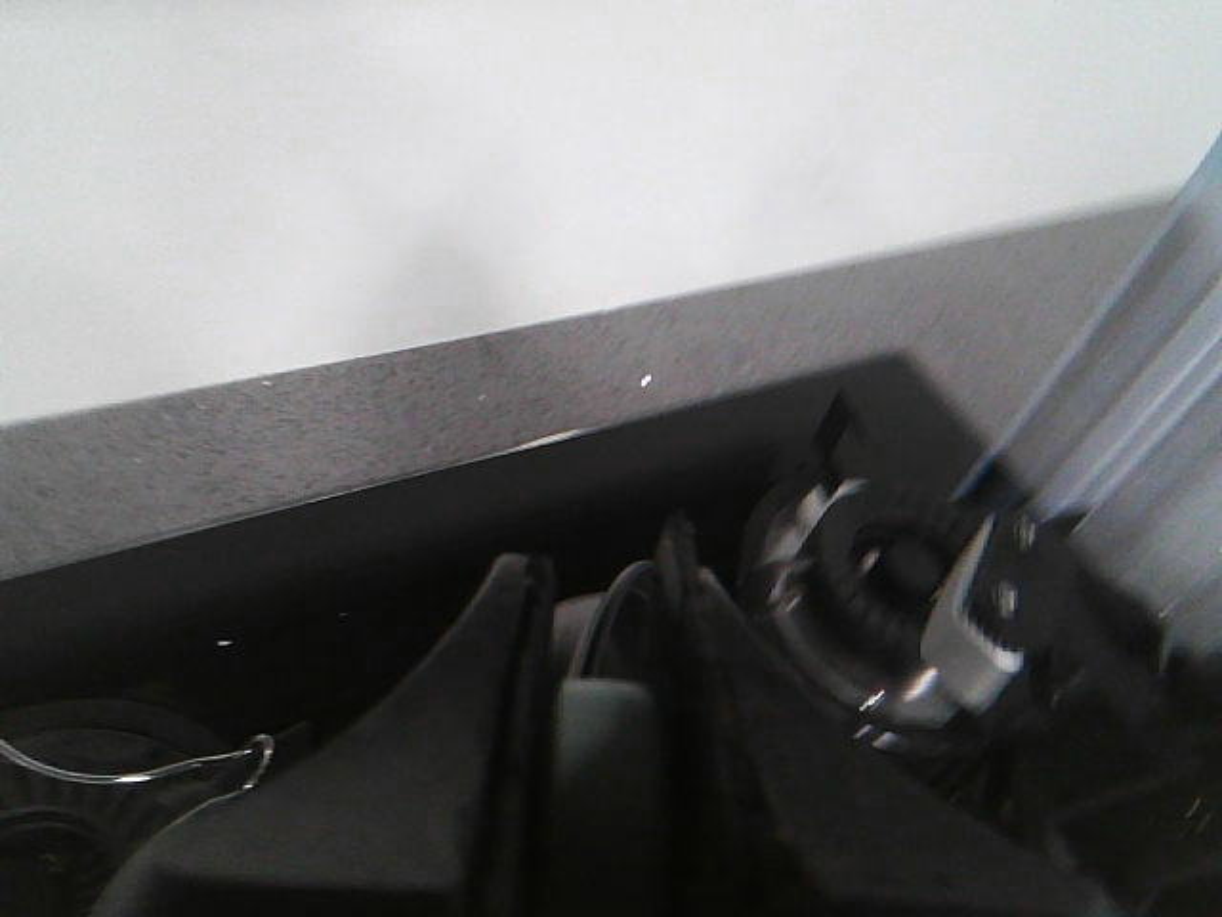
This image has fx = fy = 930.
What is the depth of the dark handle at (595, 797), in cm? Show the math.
Actual size ≈ 1.1 cm
Endpoints: (550, 797), (665, 797)
Size in the image = 665 − 550 = 115 px
Distance from the camera = focal length × actual size ÷ size in the image = 930 × 1.1 ÷ 115 = 8.9 cm
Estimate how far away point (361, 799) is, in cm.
6.6
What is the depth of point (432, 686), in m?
0.088
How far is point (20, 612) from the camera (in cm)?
43.6
